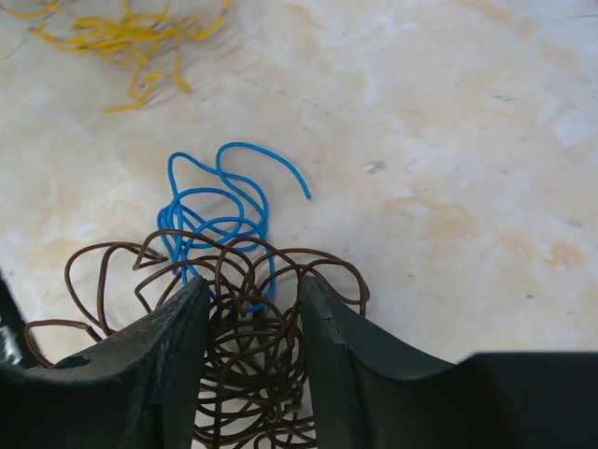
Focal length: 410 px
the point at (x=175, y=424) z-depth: 8.6cm.
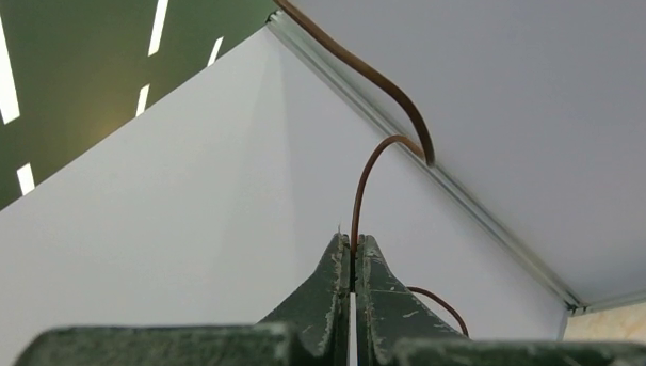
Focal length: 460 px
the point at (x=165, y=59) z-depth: 311.2cm.
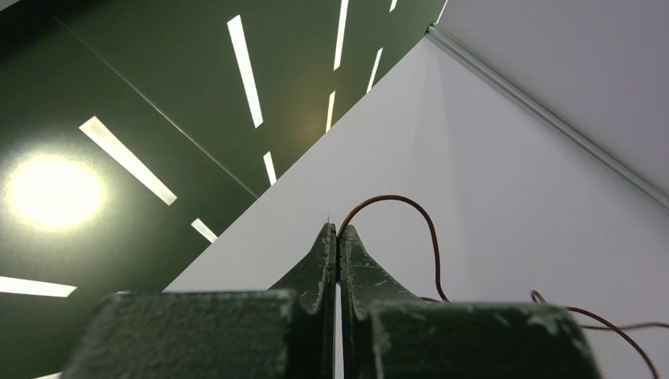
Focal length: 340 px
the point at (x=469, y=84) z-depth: 92.4cm.
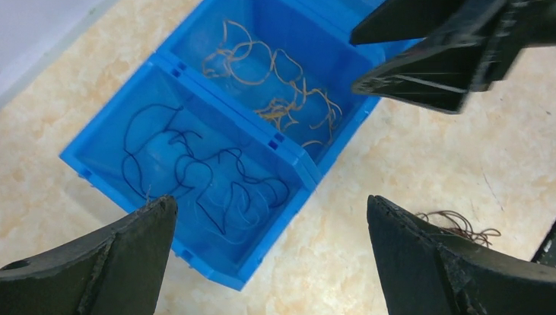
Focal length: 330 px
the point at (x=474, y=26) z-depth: 18.3cm.
